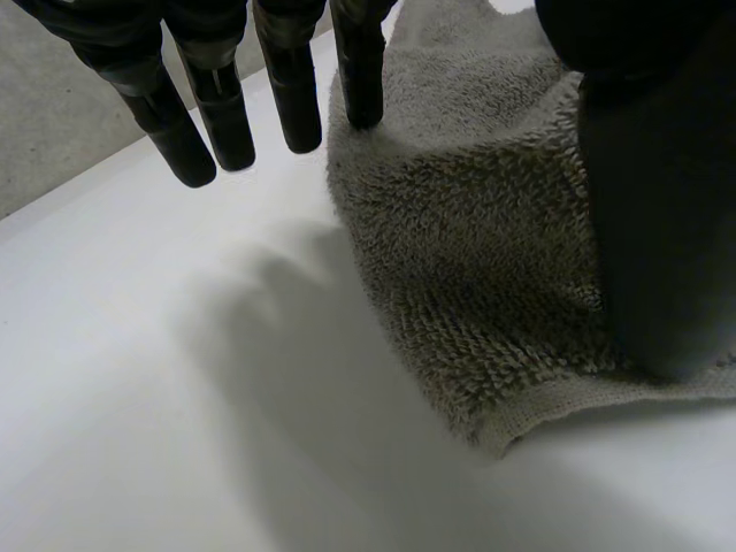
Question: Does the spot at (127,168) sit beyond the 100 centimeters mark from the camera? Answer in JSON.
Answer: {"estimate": false}

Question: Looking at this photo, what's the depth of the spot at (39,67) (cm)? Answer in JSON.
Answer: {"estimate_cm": 53.5}

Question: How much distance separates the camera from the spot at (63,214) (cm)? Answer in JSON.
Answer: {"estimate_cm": 48.6}

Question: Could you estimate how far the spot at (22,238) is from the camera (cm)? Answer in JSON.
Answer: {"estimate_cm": 47.2}

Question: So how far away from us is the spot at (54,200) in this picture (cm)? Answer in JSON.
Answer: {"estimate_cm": 53.2}

